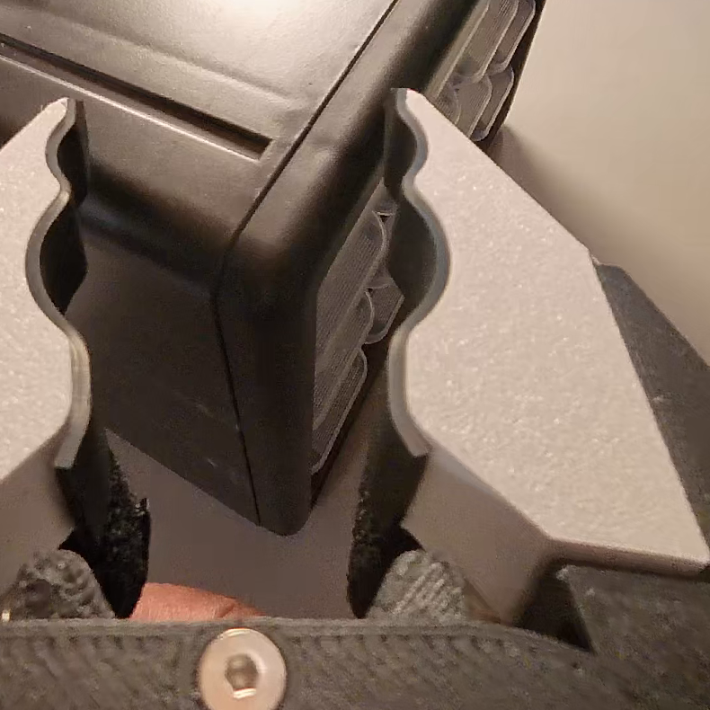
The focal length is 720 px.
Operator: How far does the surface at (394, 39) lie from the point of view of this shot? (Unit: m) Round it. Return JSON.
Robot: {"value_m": 0.15}
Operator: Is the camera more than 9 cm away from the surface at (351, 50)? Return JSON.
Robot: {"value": true}
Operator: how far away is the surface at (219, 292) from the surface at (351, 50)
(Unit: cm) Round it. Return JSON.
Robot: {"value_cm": 6}
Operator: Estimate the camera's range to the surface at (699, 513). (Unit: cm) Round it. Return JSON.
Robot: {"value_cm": 8}
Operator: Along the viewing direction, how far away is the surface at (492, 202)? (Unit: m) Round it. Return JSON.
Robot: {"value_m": 0.11}
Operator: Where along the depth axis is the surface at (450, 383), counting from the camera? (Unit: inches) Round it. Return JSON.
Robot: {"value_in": 3}
